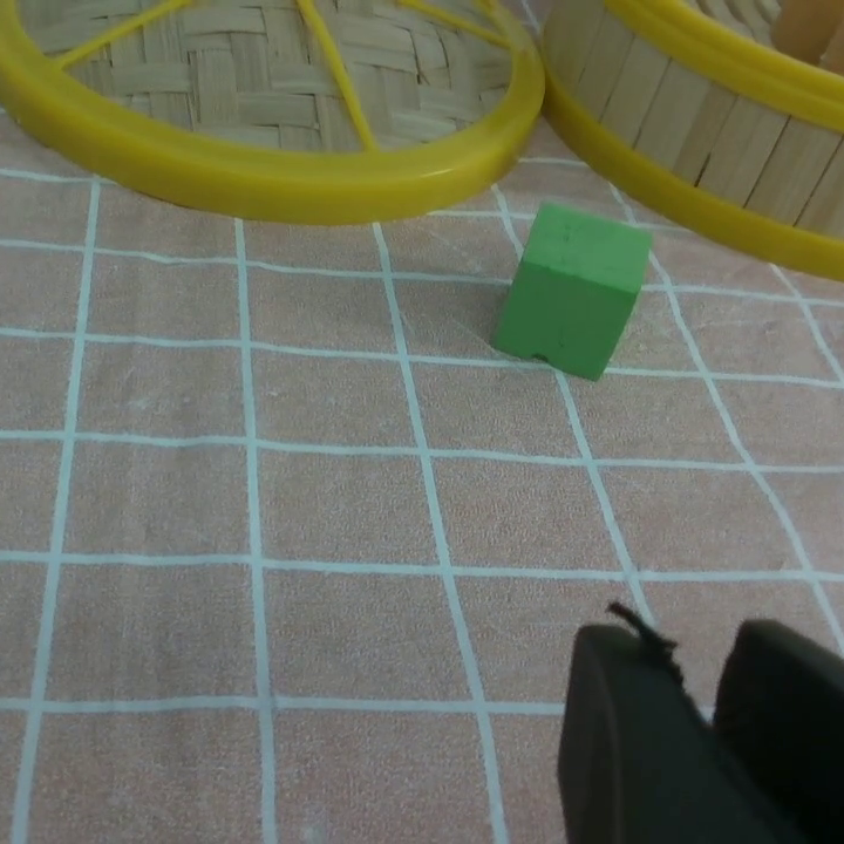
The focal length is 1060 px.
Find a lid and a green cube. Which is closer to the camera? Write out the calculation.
Lid: pixel (267, 189), depth ≈ 33.7 cm
Green cube: pixel (571, 288), depth ≈ 29.9 cm
Depths: 29.9 < 33.7
Closer to the camera: green cube
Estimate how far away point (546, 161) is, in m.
0.398
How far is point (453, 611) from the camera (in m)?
0.248
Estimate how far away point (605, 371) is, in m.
0.318
